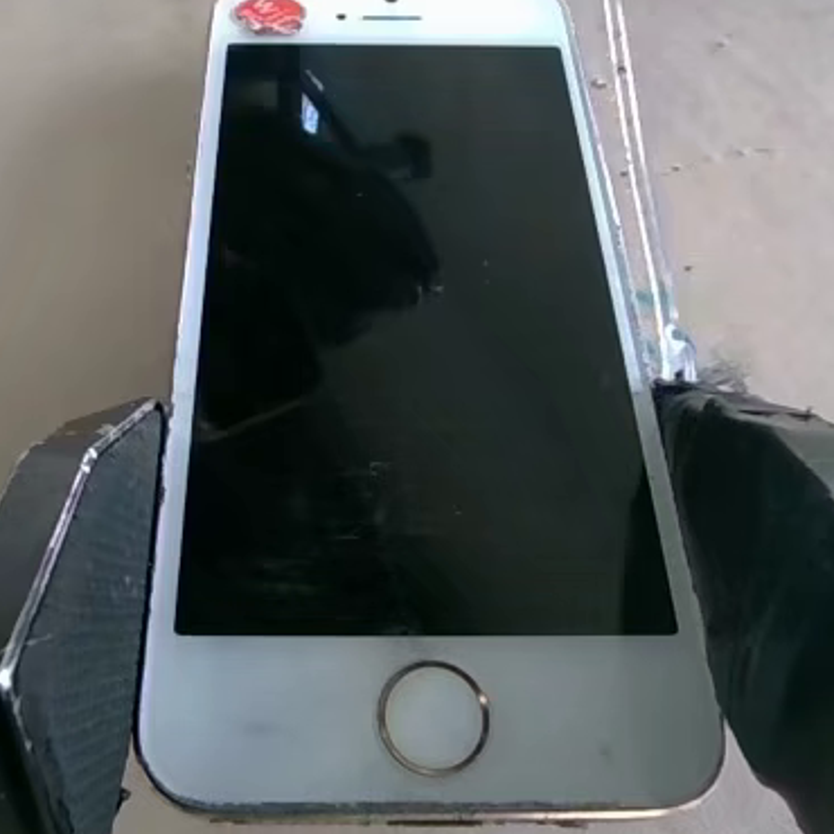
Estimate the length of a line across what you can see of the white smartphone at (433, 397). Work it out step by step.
Real size: about 5.4 cm
Endpoints: (174, 397), (650, 397)
Apparent size = 650 - 174 = 476 px
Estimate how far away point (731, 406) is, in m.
0.09
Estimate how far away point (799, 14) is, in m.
0.15
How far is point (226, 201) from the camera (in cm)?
11.8
